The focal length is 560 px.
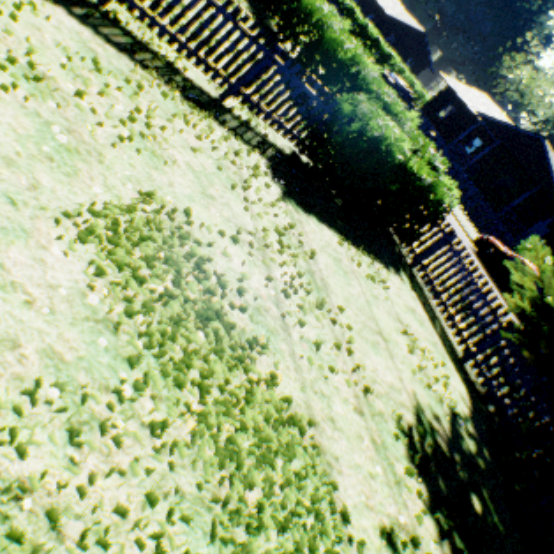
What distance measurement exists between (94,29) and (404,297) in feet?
24.1

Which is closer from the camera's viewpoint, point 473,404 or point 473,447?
point 473,447

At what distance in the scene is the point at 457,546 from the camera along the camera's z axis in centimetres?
676

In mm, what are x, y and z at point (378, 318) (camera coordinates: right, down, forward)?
(1646, 596, 9181)

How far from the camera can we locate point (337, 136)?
10.2 m

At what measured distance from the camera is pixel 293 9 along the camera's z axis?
17.2 m

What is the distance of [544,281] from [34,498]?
8.37 meters

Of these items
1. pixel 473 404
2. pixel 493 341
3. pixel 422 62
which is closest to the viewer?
pixel 473 404

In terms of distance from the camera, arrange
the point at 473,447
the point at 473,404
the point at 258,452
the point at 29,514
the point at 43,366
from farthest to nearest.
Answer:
the point at 473,404 → the point at 473,447 → the point at 258,452 → the point at 43,366 → the point at 29,514

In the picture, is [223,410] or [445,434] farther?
[445,434]

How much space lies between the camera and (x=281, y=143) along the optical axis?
10.8 metres

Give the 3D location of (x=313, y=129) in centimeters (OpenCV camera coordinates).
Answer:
(72, -286, 1049)

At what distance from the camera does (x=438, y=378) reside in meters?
9.54

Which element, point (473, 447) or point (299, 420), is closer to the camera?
point (299, 420)

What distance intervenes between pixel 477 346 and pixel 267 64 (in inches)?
273

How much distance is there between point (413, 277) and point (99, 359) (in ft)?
31.8

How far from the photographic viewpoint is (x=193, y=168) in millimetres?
6975

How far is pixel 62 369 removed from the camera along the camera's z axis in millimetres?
3782

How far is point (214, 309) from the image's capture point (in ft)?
18.0

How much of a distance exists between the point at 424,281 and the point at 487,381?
267 centimetres

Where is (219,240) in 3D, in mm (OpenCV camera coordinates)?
(-630, -449, 6433)

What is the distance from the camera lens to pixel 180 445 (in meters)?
4.16

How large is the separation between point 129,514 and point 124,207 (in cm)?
269
